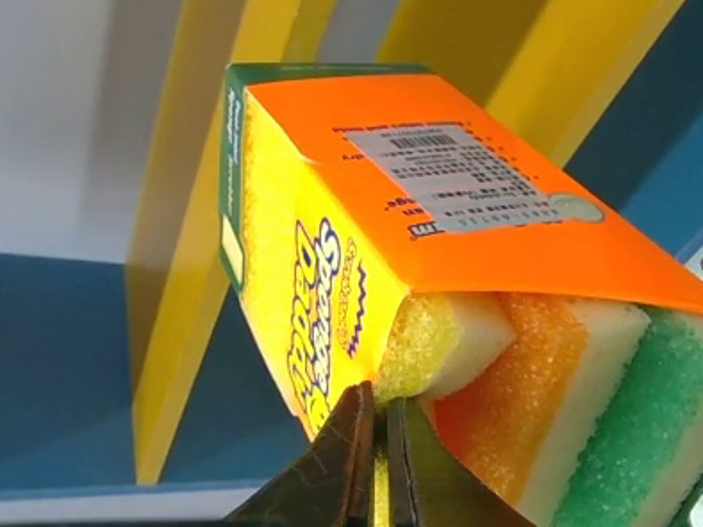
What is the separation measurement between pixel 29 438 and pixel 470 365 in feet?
1.313

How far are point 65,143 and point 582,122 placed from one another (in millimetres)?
409

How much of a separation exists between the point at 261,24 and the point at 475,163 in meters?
0.145

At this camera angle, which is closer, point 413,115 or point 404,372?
point 404,372

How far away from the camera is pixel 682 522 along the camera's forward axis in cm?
14.1

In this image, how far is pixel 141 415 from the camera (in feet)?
1.513

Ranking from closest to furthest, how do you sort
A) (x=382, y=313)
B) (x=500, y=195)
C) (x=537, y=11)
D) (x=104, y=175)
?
(x=382, y=313), (x=500, y=195), (x=537, y=11), (x=104, y=175)

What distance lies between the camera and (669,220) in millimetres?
409

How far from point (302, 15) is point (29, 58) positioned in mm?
334

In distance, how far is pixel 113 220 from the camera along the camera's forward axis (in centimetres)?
62.2

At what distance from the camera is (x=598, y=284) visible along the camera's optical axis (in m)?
0.130

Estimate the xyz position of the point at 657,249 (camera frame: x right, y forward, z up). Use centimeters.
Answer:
(6.5, 14.5, 0.3)

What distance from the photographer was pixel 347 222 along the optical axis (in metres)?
0.141

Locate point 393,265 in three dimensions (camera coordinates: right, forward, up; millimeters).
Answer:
(8, 128, 0)

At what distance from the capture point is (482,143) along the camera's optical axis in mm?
179

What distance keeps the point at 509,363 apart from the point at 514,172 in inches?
2.00

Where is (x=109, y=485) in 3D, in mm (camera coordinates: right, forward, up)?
(-155, 447, -142)

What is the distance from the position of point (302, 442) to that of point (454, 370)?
1.340ft

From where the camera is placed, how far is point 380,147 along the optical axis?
17.1 centimetres

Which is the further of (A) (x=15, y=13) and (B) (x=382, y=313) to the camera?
(A) (x=15, y=13)

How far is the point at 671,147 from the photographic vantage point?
414 mm

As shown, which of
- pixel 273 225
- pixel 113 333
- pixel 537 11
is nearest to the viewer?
pixel 273 225

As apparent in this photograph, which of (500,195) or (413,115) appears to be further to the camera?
(413,115)
